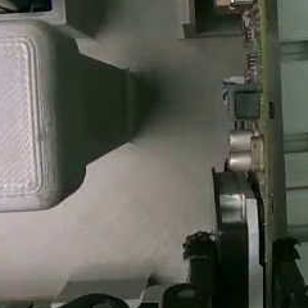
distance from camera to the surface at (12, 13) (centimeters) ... 17.2
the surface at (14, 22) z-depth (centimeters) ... 7.5
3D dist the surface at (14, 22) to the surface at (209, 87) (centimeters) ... 14.1
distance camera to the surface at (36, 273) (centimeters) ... 22.5
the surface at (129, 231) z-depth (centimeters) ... 21.9
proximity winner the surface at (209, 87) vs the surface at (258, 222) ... surface at (258, 222)
